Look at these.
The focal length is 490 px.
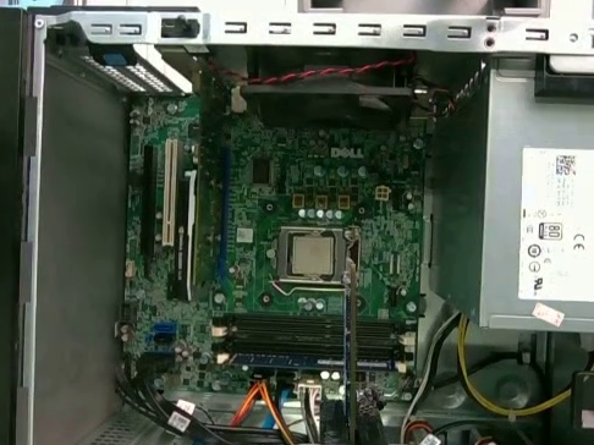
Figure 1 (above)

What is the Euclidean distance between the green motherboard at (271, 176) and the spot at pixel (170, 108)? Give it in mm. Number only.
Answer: 101
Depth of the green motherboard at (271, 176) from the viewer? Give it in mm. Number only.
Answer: 397
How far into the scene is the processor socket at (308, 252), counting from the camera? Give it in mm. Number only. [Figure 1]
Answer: 388
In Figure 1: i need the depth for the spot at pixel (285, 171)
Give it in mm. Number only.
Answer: 396
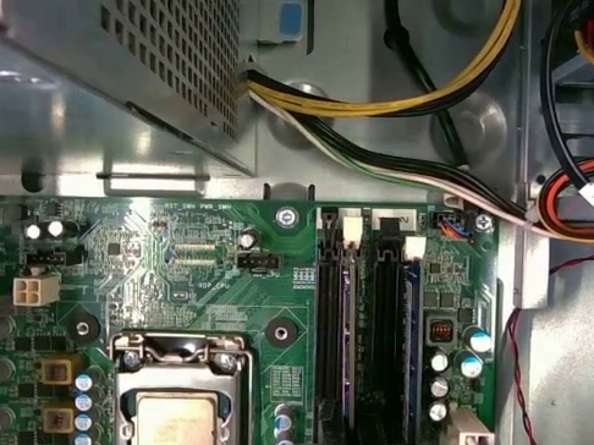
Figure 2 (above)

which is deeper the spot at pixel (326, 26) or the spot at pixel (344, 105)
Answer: spot at pixel (326, 26)
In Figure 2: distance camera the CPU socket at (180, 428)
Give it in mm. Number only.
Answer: 177
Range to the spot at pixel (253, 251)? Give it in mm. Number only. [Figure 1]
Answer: 398
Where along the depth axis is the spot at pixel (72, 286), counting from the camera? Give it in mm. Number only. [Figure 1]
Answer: 333
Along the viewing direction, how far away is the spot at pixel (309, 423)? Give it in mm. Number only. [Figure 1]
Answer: 348
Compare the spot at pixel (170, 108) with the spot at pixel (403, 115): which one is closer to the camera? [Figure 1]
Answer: spot at pixel (403, 115)
